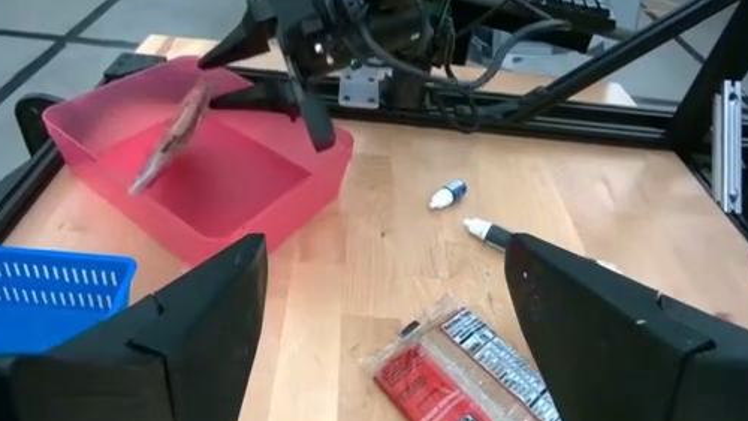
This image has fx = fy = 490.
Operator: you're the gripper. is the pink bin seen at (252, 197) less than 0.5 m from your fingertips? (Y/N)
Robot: Y.
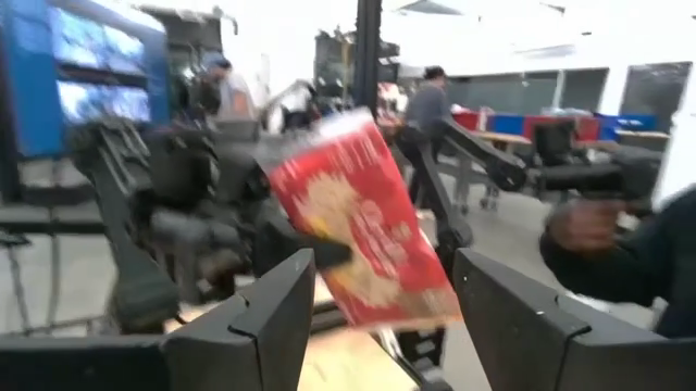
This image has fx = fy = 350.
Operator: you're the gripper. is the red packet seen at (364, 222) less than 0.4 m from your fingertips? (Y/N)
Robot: Y.
